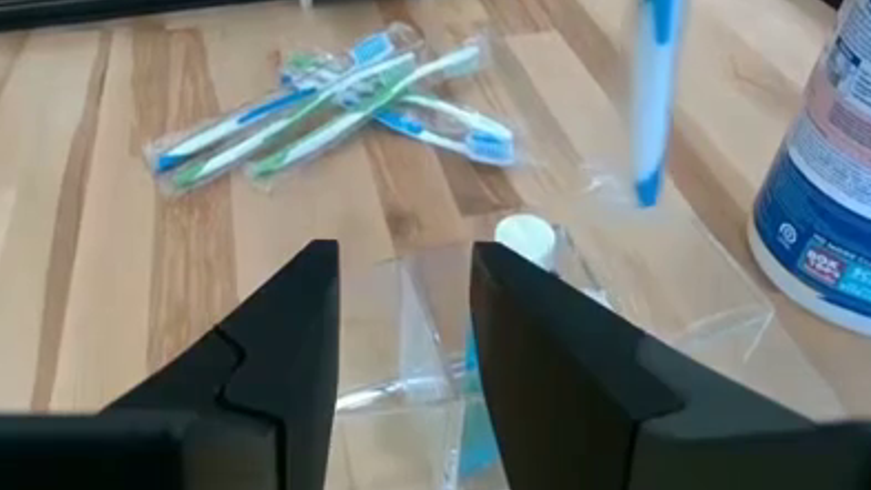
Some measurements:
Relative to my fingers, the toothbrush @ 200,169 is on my left.
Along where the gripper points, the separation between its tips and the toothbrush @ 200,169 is 32.2 cm.
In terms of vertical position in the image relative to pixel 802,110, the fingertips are further down.
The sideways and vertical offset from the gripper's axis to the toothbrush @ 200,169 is 9.7 cm left and 11.7 cm down.
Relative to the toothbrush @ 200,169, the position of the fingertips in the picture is lower.
